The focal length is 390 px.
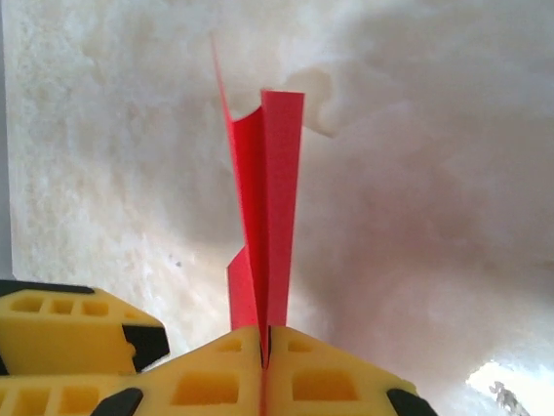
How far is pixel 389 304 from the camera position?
14.2 cm

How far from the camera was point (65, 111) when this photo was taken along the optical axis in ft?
1.141

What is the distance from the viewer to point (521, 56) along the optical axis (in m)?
0.106

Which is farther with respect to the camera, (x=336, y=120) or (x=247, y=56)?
(x=247, y=56)

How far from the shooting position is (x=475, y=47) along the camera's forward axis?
4.48 inches

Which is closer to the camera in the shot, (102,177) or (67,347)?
(67,347)

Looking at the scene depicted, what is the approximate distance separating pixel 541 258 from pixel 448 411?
0.061 meters

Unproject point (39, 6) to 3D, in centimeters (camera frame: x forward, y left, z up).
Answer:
(37.5, 24.1, 20.5)

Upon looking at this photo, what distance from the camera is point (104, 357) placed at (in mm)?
146

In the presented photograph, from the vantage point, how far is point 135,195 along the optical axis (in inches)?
10.55

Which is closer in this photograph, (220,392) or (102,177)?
(220,392)

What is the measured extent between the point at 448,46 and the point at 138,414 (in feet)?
0.413

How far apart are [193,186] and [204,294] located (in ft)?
0.206

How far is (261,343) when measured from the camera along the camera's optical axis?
3.12 inches

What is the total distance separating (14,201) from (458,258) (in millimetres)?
576

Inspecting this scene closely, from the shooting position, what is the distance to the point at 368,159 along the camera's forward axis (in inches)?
5.57

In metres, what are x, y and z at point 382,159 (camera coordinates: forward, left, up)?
(0.138, -0.038, 0.017)

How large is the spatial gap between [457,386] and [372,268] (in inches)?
1.84

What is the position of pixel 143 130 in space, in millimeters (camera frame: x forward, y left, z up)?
(252, 89, 52)

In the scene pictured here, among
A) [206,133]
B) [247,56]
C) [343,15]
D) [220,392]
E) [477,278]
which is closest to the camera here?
[220,392]

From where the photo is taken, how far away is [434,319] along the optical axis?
0.429 ft

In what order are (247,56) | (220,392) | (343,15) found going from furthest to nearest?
(247,56) → (343,15) → (220,392)

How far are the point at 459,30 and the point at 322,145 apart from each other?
0.061 m
